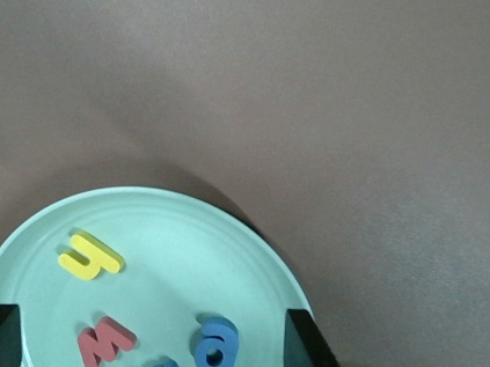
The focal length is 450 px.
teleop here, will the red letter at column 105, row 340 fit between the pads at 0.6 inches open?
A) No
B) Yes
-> A
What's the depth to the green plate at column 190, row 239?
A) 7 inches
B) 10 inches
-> B
